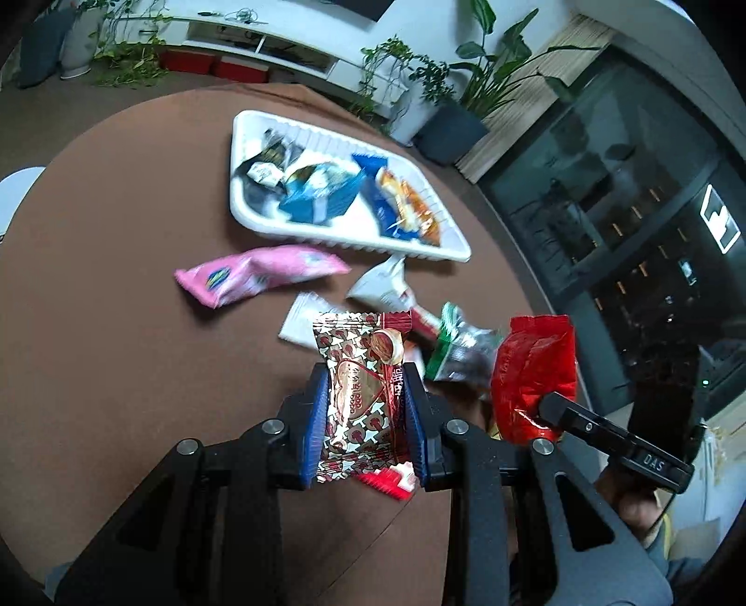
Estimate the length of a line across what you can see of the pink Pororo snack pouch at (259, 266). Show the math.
Actual span: about 3.3 cm
Edge pixels: (255, 248), (266, 289)
Span in pixels = sqrt((266 - 255)^2 + (289 - 248)^2) = 42 px
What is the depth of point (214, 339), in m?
0.183
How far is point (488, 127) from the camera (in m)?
2.133
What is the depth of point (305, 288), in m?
0.247
